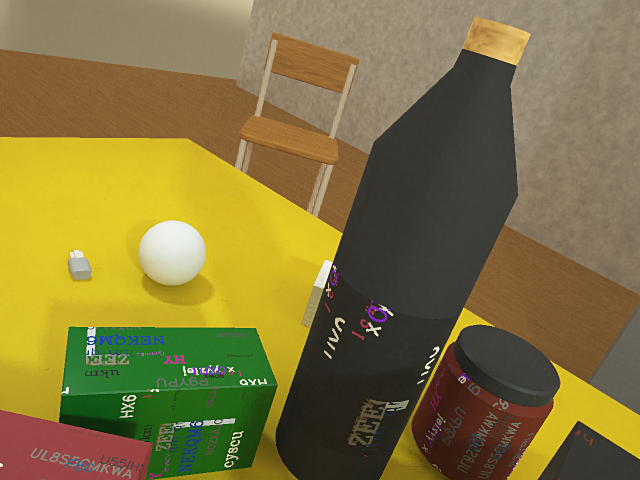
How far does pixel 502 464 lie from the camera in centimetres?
36.5

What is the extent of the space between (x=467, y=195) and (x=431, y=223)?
0.075 feet

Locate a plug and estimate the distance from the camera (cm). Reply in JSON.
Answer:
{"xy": [79, 265], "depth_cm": 47.4}

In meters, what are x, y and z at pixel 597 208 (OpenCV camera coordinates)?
(1.810, -0.205, 3.181)

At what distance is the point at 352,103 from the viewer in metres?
4.46

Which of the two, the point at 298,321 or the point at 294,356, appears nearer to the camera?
the point at 294,356

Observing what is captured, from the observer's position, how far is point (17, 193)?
58.8cm

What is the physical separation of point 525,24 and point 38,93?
3.33 metres

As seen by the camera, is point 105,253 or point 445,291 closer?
point 445,291

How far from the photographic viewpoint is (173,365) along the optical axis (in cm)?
29.8

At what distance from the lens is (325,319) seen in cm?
30.9

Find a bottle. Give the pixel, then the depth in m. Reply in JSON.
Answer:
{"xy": [406, 264], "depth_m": 0.266}

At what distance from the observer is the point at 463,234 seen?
0.26m

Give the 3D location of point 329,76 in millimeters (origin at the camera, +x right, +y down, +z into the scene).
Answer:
(45, -775, 2311)

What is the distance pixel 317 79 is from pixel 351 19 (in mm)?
2397

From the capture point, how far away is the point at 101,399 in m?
0.27

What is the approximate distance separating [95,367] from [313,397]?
0.14 meters

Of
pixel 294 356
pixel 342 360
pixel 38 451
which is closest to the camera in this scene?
pixel 38 451

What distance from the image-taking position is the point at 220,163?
2.938ft
